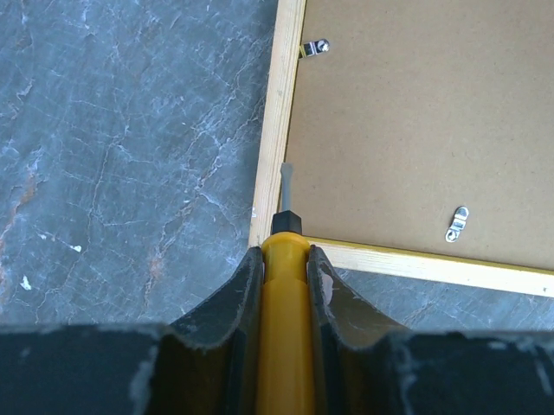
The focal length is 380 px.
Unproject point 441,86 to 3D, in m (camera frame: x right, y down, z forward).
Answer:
(0.100, -0.073, 0.223)

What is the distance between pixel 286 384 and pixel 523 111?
0.225 meters

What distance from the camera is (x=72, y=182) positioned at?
0.842ft

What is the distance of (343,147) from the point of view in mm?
233

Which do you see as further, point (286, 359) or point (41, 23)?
point (41, 23)

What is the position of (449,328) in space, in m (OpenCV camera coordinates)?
(0.122, 0.086, 0.259)

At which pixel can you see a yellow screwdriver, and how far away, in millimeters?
(286, 334), 98 millimeters

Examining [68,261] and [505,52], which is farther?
[68,261]

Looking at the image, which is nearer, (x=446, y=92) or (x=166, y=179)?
(x=446, y=92)

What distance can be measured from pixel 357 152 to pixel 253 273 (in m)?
0.146

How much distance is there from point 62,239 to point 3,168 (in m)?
0.061

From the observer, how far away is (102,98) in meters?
0.246

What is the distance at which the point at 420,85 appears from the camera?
8.82 inches

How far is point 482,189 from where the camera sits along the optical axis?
0.761 ft

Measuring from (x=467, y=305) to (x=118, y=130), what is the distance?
0.266m

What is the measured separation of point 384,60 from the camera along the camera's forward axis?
0.223 metres

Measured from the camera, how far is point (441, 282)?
0.253 m

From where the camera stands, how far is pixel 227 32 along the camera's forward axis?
0.768ft
